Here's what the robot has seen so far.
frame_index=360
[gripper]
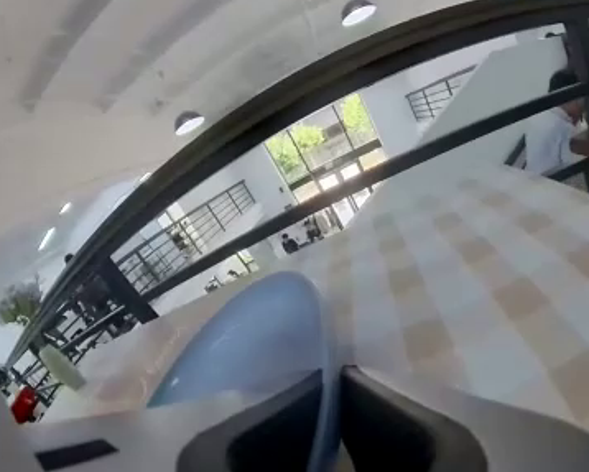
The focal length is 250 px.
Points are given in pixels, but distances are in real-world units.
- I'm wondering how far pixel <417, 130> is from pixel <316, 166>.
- 3.41m
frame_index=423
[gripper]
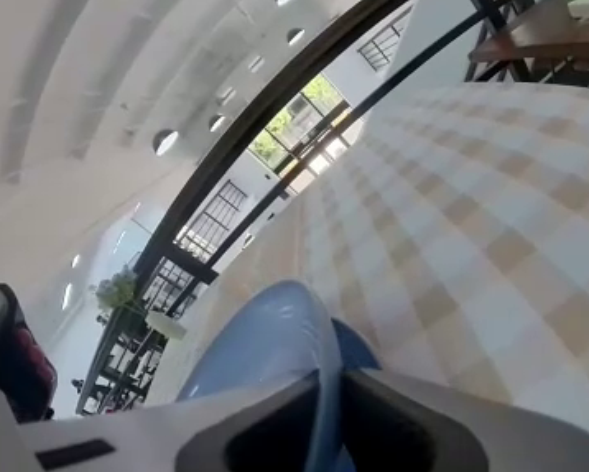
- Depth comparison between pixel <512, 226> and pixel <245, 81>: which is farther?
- Pixel <245, 81>
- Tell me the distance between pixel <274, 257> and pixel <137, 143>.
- 6.61m
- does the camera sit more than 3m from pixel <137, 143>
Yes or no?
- Yes
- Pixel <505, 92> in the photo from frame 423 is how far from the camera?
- 0.25m
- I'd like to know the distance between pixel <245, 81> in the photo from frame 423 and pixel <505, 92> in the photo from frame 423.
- 6.99m
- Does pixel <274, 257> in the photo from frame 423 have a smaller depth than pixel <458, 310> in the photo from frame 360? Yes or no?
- No
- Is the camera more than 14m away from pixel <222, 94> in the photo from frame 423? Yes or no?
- No
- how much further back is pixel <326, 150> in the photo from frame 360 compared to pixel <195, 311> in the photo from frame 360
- 7.40m
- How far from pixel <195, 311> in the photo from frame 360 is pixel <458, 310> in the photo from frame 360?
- 0.44m
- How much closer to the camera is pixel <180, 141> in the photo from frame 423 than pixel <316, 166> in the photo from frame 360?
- 1.19m
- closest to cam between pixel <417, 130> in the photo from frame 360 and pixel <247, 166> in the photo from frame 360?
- Pixel <417, 130> in the photo from frame 360
